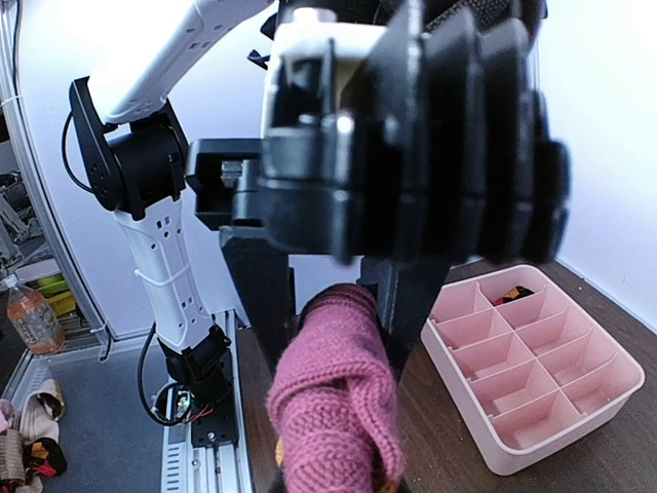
Would the surface at (625, 119) be farther from the viewpoint than the surface at (190, 309)? -> yes
Would the surface at (548, 383) be farther from the viewpoint than the surface at (233, 313)? -> no
Would the surface at (215, 39) be farther from the viewpoint than the surface at (125, 269)? -> no
